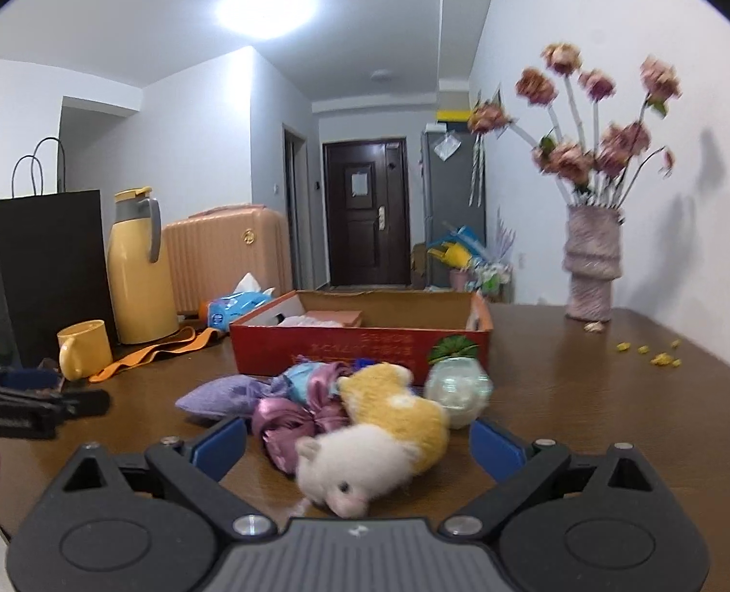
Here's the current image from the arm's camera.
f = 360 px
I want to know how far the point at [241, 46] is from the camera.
about 2.60m

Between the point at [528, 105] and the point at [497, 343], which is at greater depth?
the point at [528, 105]

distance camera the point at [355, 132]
about 4.82m

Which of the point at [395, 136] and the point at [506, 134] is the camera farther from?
the point at [395, 136]

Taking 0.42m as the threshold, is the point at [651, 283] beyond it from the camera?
yes

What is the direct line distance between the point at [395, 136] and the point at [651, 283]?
about 4.66m

